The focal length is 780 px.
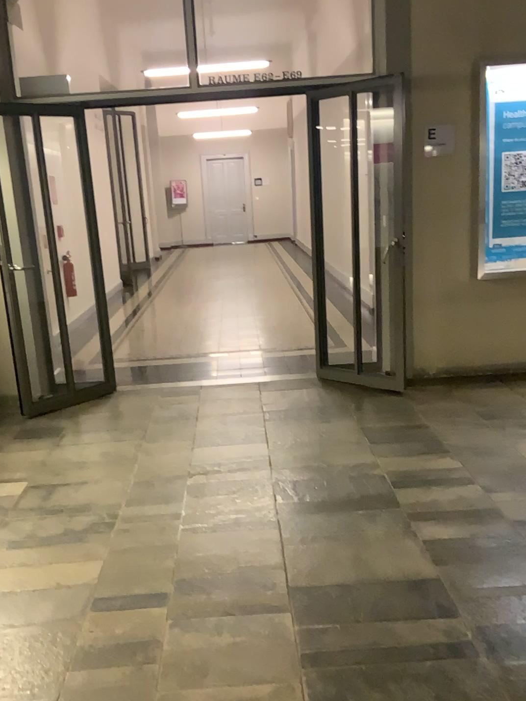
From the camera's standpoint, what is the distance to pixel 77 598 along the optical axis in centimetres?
297

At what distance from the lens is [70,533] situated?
357 centimetres

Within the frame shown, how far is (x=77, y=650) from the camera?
262 cm

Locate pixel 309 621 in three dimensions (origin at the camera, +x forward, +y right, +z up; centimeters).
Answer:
(273, 17, -96)

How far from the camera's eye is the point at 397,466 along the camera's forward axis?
4.18 meters

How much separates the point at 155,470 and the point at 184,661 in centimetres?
187

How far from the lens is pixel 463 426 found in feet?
15.7

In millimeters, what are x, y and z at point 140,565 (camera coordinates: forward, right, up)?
(3211, -510, -899)

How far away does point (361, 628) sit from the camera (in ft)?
8.76

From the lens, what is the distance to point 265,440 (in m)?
4.70

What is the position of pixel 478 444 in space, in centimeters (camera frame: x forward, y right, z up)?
(446, 123, -54)

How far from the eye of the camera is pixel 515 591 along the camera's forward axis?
112 inches

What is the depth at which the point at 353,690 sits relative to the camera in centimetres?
233
